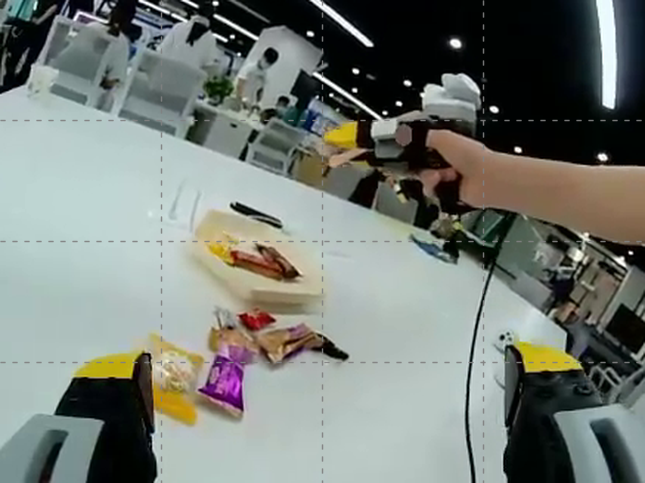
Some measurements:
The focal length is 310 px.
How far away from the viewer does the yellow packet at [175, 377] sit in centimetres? Depth: 20.2 centimeters.
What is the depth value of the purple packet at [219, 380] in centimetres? The purple packet at [219, 380] sits about 22.9 centimeters away.
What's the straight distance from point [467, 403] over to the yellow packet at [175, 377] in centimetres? Around 38.6 centimeters, point to point.
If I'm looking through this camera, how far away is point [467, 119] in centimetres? Around 31.0 centimeters.
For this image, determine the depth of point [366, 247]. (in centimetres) Approximately 88.0 centimeters.
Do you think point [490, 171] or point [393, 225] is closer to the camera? Point [490, 171].
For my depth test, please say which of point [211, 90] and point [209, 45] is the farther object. It's point [211, 90].
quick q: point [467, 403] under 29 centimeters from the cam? No
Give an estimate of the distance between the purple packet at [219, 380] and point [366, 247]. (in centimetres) I'd say 69.1 centimeters.
